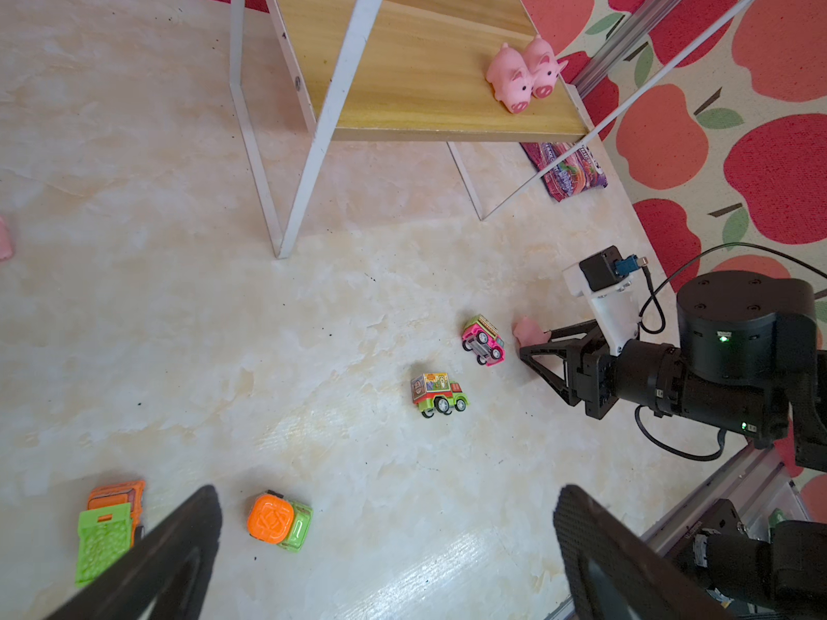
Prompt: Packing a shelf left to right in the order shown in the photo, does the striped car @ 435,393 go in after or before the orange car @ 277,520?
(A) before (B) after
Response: (B) after

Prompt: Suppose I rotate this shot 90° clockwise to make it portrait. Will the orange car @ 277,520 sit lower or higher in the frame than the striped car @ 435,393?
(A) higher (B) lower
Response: (A) higher

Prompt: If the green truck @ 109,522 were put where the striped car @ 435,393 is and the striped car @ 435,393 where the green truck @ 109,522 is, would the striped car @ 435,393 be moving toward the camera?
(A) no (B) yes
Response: (B) yes

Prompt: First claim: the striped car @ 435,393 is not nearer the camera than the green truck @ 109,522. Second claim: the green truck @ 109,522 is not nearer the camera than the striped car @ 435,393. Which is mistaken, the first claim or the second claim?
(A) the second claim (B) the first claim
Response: (A) the second claim

